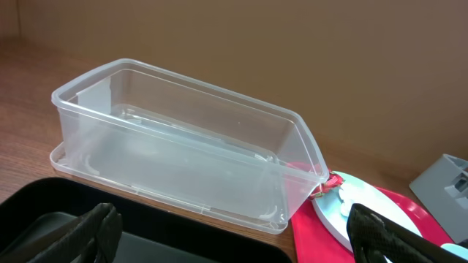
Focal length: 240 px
How much approach distance remains between the fingertips and the black tray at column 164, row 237? [inches] Digits only.
Answer:
4
What's the sideways correction so the jaws line up with the black tray? [inches] Digits only. Positive means left.
Answer:
3
Vertical offset of the black tray w.r.t. gripper axis, tool frame. [inches] Digits only. Positive means down.
Answer:
5
